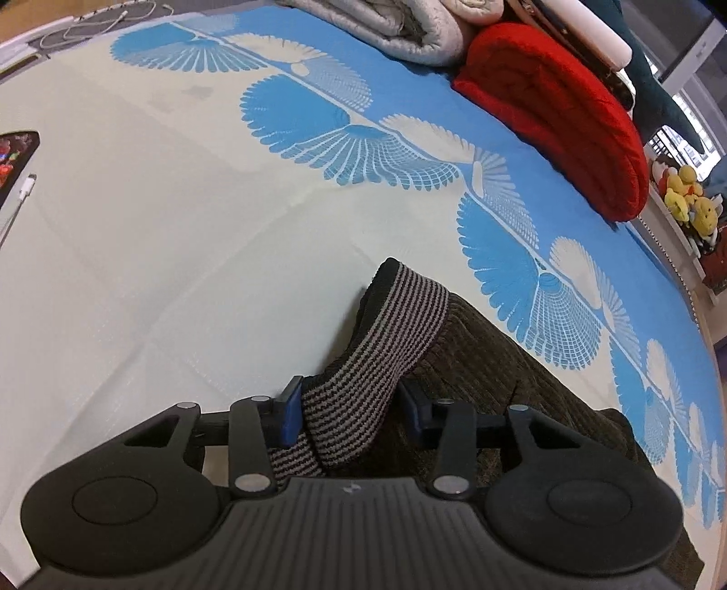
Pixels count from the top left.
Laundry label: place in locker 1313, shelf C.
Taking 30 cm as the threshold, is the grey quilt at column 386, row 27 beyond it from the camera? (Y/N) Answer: Y
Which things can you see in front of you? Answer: Dark garment, patterned sheet, red and grey bedding, soft toys, part of a phone, a cable
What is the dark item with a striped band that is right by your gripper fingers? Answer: It is a dark garment with a striped waistband.
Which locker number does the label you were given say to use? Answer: The label says to use locker 1313.
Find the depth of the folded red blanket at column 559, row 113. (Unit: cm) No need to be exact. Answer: 56 cm
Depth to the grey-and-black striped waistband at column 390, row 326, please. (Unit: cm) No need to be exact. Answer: 16 cm
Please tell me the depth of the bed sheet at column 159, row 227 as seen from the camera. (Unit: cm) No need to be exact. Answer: 20 cm
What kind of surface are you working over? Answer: A bed with a patterned sheet
